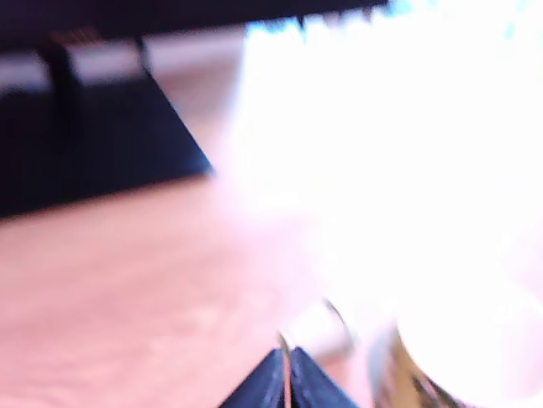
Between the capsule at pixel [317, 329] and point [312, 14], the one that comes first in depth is the capsule at pixel [317, 329].
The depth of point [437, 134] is 54.2 centimetres.
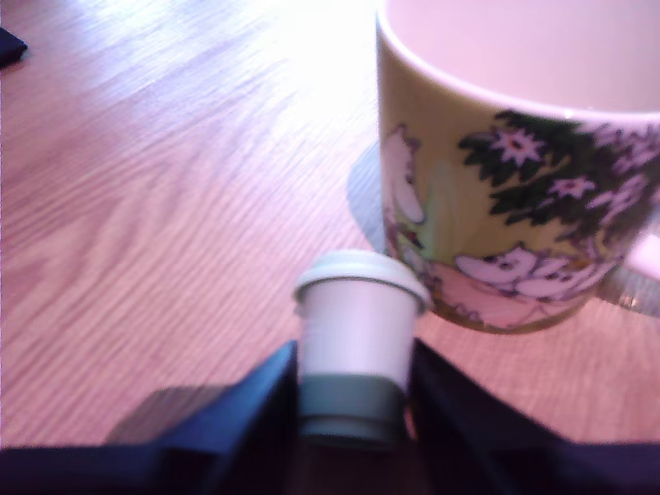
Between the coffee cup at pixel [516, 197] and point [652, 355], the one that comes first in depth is the coffee cup at pixel [516, 197].
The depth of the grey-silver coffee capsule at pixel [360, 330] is 10.3 centimetres.
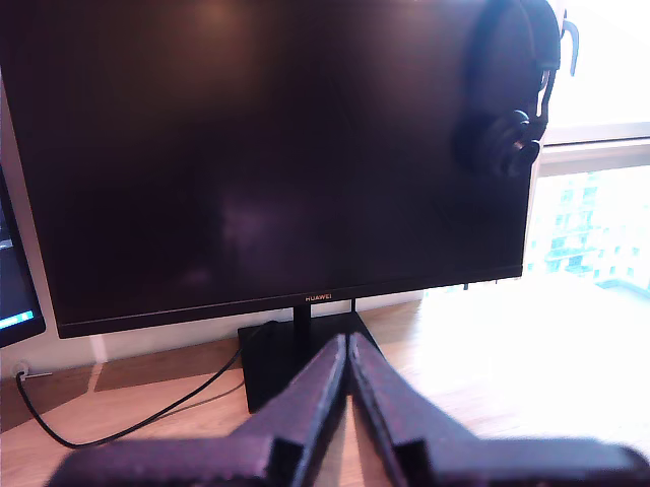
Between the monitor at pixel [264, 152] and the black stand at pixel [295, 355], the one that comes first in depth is the monitor.
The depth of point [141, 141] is 41.0 centimetres.
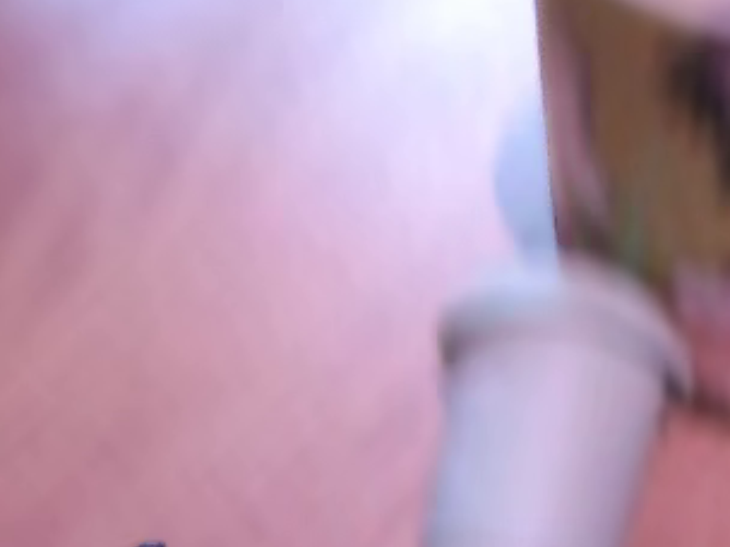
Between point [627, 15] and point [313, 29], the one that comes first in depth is point [627, 15].
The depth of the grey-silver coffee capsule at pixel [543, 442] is 13.1 centimetres.
